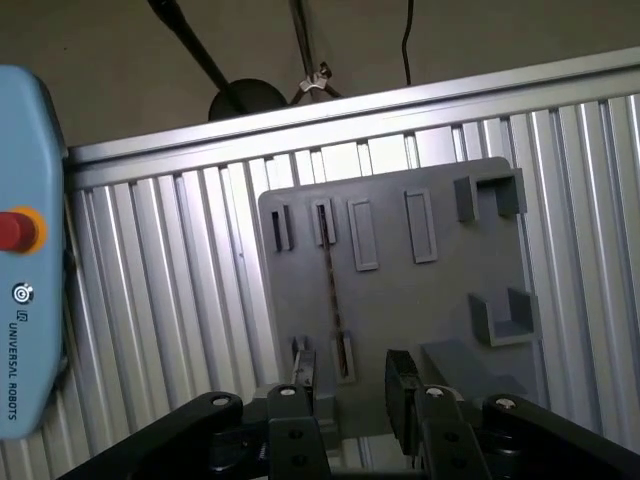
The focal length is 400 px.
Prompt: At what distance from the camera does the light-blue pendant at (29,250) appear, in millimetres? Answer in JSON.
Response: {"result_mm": 301}

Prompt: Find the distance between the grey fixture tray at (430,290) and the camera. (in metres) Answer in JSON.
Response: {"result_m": 0.324}

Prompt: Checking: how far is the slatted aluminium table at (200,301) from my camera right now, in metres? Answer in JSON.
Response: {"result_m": 0.340}

